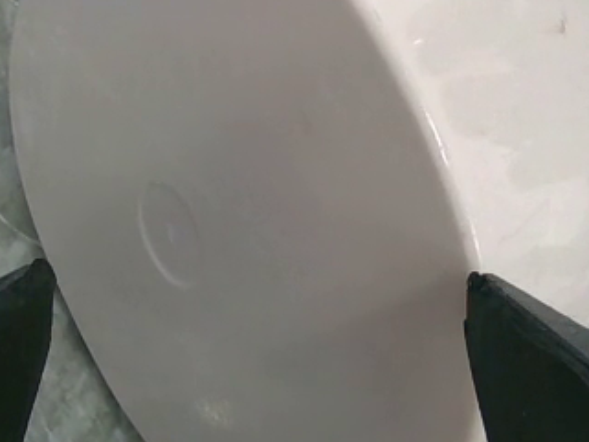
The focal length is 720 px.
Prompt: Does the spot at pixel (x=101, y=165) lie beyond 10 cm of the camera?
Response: Yes.

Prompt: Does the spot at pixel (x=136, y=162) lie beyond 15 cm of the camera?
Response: Yes.

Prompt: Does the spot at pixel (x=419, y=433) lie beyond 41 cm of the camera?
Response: No.

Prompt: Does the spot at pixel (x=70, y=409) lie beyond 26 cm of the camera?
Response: Yes.

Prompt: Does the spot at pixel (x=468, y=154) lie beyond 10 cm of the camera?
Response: Yes.

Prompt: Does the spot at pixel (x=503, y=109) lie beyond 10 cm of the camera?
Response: Yes.

